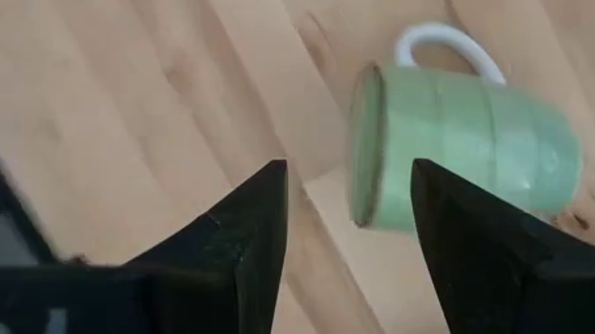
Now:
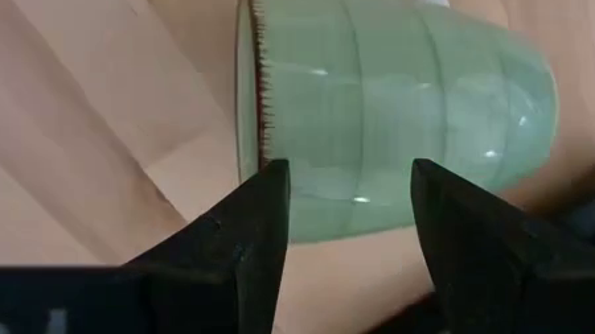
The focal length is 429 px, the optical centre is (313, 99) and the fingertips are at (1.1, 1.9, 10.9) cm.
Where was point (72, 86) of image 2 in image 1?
[270, 123]
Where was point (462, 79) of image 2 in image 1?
[507, 134]
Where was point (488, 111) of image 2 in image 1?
[524, 157]
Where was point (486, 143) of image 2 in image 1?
[522, 178]
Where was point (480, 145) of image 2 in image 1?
[517, 179]
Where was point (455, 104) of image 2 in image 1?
[501, 150]
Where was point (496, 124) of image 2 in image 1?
[529, 167]
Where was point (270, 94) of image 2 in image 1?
[389, 127]
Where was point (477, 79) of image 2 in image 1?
[518, 135]
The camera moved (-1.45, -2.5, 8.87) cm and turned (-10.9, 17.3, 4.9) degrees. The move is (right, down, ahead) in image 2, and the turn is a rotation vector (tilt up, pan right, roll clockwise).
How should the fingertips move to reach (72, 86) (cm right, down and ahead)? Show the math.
Same point in image 1: (270, 123)
Lens distortion: small
Without the rotation = (270, 123) rotated by (10.9, -17.3, -4.9) degrees = (128, 49)
Shift in x = 128 - 72 = 56 px
Pixels from centre = 128 - 313 = -185 px
Depth = (focal length · move right - pixels from centre · move ahead) / shift = (429 · (-1.45) - (-185) · 8.87) / 56 = (-622.05 - (-1640.95)) / 56 = 1018.9 / 56 = 18.2 cm
Right of the camera = (x - centre x) · depth / focal length = (72 - 313) · 18.2 / 429 = -10.2 cm
Down from the camera = (y - centre y) · depth / focal length = (86 - 99) · 18.2 / 429 = -0.6 cm
Offset = (right, down, depth) - fingertips = (-10.2, -0.6, 18.2) - (1.1, 1.9, 10.9) = (-11.3, -2.5, 7.3) cm
Between the fingers? no
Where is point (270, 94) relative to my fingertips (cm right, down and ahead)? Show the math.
Same point in image 1: (389, 127)
Lens distortion: small
Without the rotation = (389, 127) rotated by (10.9, -17.3, -4.9) degrees = (257, 44)
Shift in y = 44 - 94 = -50 px
Pixels from centre = 44 - 99 = -55 px
Depth = (focal length · move down - pixels from centre · move ahead) / shift = (429 · (-2.5) - (-55) · 8.87) / (-50) = (-1072.5 - (-487.85)) / (-50) = -584.65 / (-50) = 11.7 cm
Right of the camera = (x - centre x) · depth / focal length = (270 - 313) · 11.7 / 429 = -1.2 cm
Down from the camera = (y - centre y) · depth / focal length = (94 - 99) · 11.7 / 429 = -0.1 cm
Offset = (right, down, depth) - fingertips = (-1.2, -0.1, 11.7) - (1.1, 1.9, 10.9) = (-2.3, -2.0, 0.8) cm
Between the fingers? maybe
